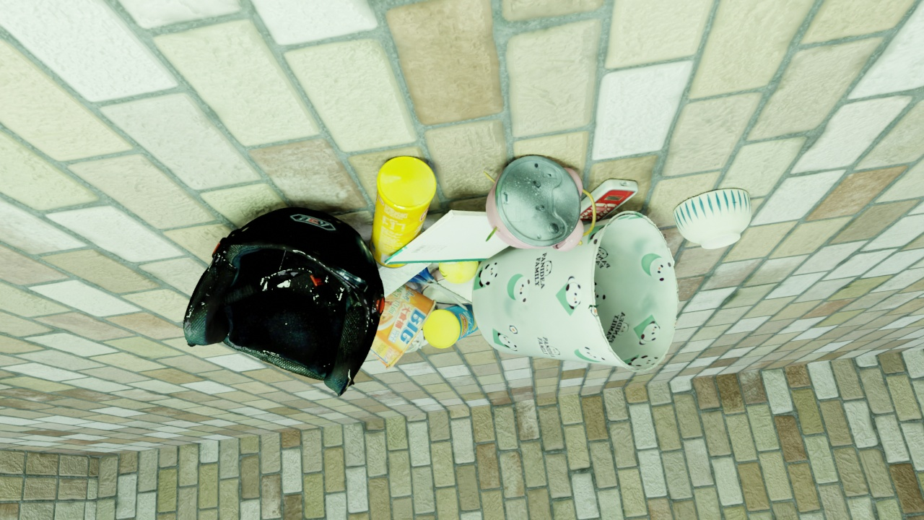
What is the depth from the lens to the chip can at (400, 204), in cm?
88.3
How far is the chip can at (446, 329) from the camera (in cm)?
130.8
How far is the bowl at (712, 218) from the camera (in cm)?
104.1
